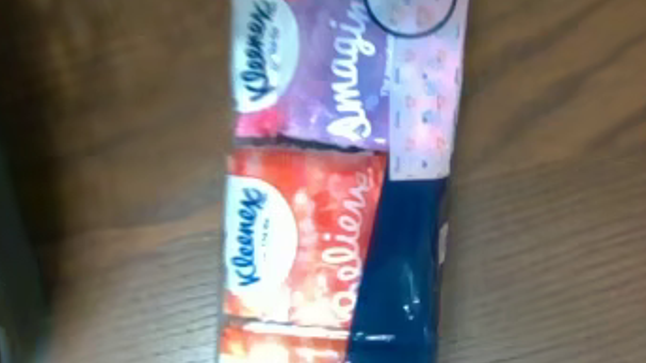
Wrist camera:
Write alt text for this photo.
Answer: A slightly blurry view from above of a colourful Kleenex package lying on a brown surface.
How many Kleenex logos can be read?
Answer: Two Kleenex logos can be read.
Where along the depth axis is the long tissue pack at (341, 117), counting from the camera, in cm? Roughly is fine. Say it as you would aloud.
Answer: Eighteen centimetres
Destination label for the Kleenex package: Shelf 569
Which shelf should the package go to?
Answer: The package should go to shelf 569.
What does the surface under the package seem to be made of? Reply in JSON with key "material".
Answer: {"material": "wood"}
